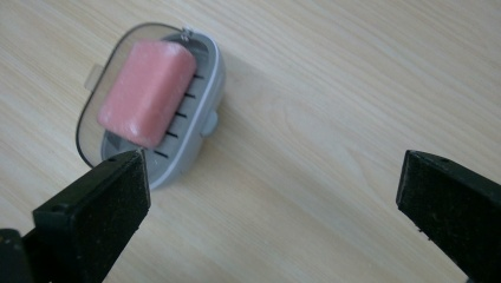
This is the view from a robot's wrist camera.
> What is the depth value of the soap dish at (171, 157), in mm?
183 mm
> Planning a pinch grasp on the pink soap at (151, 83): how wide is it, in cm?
5 cm
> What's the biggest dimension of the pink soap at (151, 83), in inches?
3 in
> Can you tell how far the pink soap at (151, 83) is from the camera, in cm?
18 cm
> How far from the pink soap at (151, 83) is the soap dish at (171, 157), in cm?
5 cm
